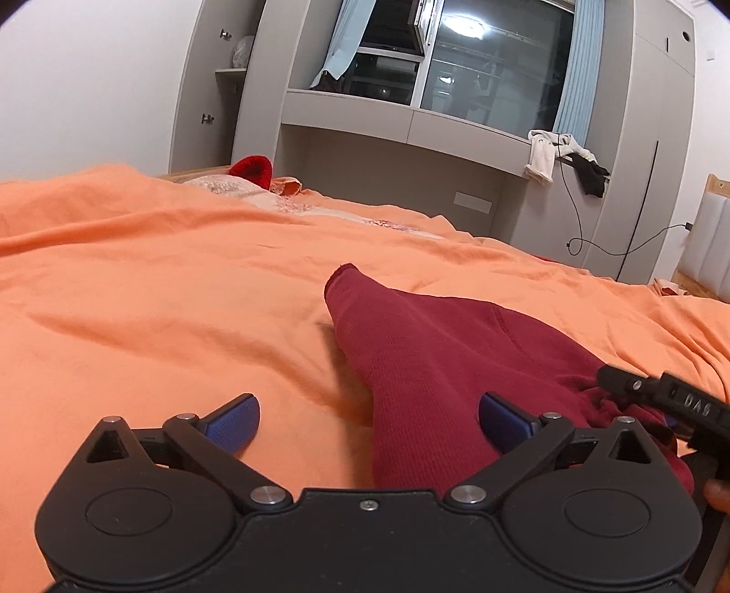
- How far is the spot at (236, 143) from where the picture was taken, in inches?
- approximately 61.9in
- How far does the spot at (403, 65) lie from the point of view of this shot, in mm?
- approximately 1848mm
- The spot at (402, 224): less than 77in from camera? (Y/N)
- Y
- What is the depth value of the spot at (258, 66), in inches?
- approximately 54.1in
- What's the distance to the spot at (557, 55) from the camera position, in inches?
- approximately 66.8in
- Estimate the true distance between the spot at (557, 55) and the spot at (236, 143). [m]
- approximately 2.322m
